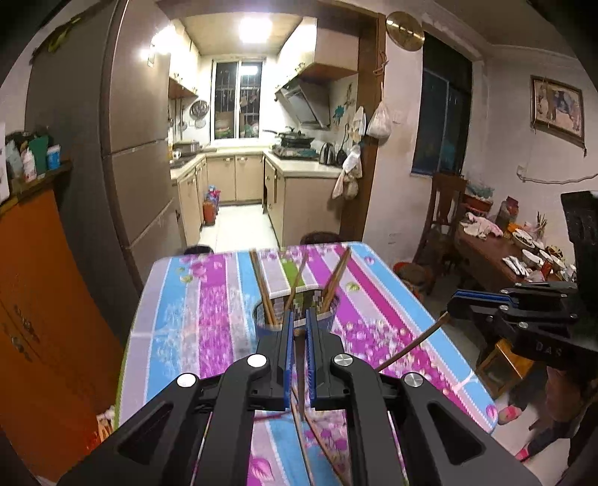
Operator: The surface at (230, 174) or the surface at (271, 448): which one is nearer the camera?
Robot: surface at (271, 448)
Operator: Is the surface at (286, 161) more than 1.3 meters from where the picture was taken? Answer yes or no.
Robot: yes
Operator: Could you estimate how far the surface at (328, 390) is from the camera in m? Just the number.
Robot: 0.07
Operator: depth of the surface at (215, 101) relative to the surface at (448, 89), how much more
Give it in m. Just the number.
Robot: 1.44
